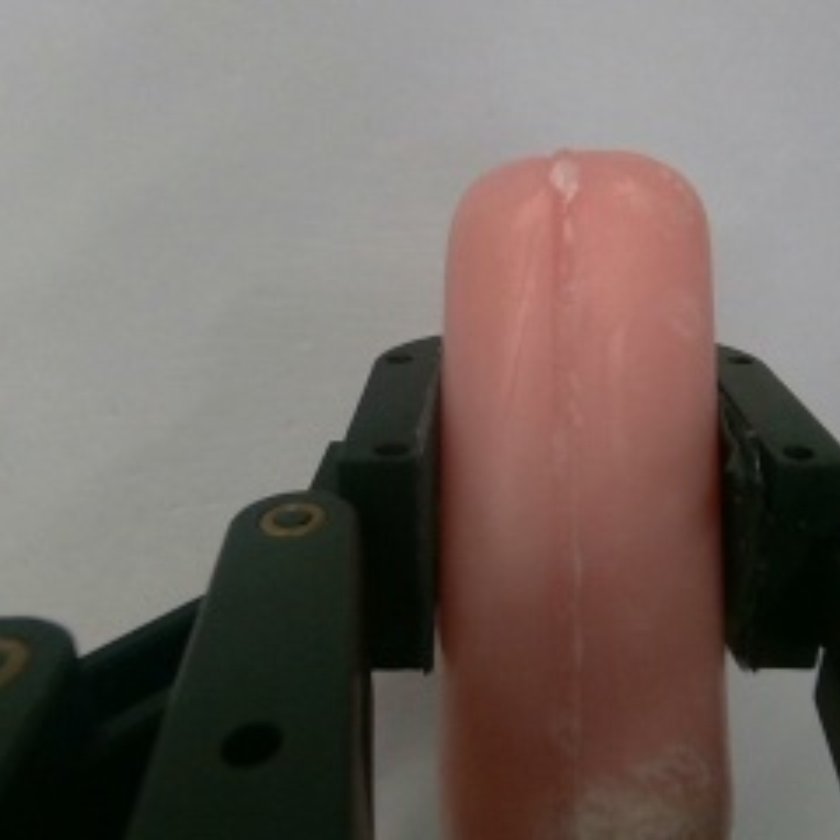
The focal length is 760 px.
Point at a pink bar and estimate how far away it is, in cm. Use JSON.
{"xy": [582, 673], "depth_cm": 6.6}
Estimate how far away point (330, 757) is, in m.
0.048
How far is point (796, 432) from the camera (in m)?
0.078
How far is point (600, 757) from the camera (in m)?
0.065
